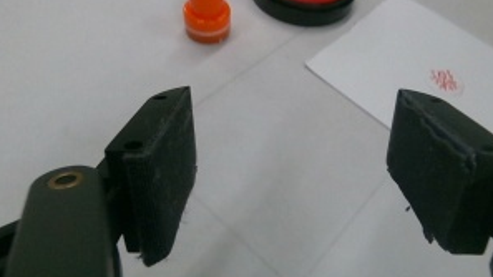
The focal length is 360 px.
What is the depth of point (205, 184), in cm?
15.5
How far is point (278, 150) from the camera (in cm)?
16.9
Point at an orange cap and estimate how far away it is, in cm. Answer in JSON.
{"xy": [206, 9], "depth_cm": 18.9}
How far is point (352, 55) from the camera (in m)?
0.21
